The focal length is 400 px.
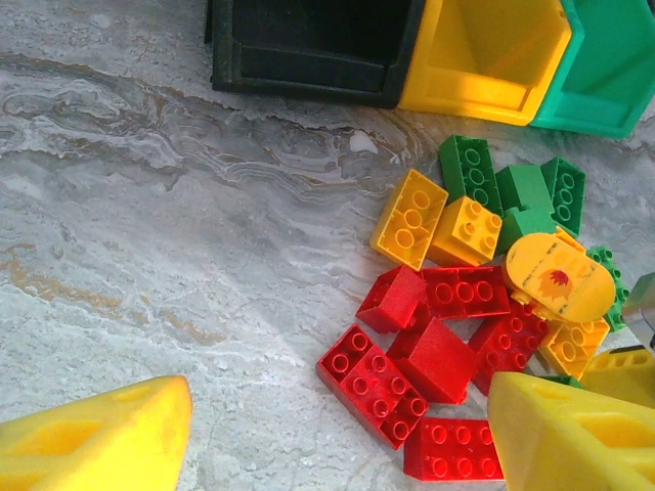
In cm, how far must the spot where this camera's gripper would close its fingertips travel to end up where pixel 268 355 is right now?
13.4

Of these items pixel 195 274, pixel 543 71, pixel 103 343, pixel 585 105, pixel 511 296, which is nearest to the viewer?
pixel 103 343

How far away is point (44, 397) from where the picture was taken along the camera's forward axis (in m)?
0.179

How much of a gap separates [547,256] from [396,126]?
0.461 feet

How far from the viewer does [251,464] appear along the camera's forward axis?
0.657ft

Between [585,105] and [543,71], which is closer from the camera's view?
[543,71]

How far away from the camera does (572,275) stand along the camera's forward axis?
236mm

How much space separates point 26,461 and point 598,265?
0.266m

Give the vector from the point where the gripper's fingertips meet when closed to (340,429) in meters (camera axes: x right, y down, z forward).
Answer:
(0.003, 0.066, 0.128)

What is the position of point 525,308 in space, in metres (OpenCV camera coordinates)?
(0.124, 0.040, 0.257)

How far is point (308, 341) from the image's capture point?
9.05 inches

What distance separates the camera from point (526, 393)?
7.6cm

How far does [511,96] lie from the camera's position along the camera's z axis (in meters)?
0.297

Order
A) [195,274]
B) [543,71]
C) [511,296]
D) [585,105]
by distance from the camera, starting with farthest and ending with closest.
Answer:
1. [585,105]
2. [543,71]
3. [511,296]
4. [195,274]

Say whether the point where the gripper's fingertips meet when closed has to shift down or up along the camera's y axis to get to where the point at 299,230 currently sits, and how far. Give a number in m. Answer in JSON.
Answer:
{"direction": "up", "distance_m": 0.045}

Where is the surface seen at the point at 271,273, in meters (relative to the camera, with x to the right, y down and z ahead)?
(-0.035, 0.016, 0.234)

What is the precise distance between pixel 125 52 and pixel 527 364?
33.0 cm

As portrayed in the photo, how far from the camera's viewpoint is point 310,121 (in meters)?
0.276

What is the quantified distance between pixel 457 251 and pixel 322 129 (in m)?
0.122

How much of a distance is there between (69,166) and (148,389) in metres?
0.180

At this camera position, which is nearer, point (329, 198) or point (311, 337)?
point (311, 337)

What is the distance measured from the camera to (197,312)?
0.213m

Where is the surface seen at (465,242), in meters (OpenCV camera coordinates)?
(0.080, -0.002, 0.242)

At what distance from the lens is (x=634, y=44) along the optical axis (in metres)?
0.346

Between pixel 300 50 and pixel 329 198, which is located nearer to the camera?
pixel 300 50

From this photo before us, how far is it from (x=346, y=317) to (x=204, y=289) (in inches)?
3.31

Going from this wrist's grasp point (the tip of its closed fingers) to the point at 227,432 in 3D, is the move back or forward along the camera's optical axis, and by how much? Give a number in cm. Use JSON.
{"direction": "forward", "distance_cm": 10.8}
